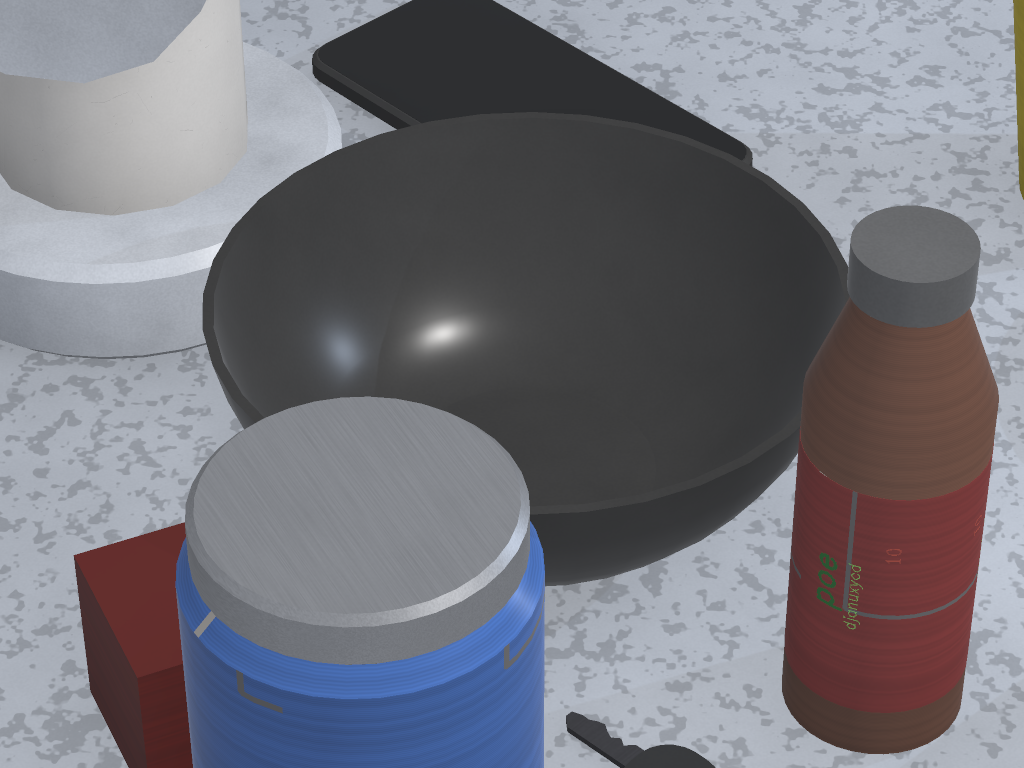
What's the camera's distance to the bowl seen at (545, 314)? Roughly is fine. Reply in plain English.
About 92 cm.
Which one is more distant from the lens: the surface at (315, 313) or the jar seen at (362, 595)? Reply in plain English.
That's the surface at (315, 313).
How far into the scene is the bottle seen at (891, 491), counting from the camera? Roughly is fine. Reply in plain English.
Approximately 74 cm.
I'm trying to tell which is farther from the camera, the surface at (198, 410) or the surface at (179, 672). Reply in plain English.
It's the surface at (198, 410).
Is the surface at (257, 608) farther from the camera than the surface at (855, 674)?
no
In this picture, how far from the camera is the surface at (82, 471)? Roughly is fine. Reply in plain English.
Approximately 88 cm.
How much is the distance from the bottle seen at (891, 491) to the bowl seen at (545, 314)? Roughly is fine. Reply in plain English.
Around 20 cm.
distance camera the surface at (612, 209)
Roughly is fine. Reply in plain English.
About 91 cm.
